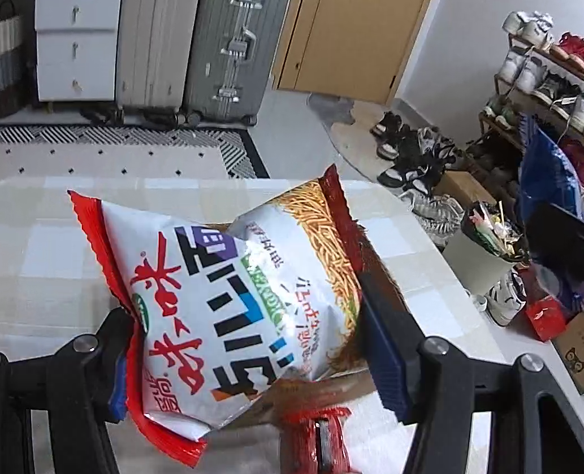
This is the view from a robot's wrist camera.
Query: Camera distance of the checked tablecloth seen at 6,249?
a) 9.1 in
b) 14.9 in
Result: b) 14.9 in
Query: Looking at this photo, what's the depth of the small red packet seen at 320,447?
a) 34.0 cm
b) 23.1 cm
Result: a) 34.0 cm
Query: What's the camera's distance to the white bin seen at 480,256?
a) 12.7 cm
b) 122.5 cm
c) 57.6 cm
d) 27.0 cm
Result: b) 122.5 cm
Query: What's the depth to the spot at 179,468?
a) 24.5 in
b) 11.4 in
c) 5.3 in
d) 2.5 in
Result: b) 11.4 in
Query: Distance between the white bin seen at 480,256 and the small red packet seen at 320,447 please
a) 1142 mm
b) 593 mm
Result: a) 1142 mm
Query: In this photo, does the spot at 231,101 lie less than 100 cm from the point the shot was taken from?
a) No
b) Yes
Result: a) No
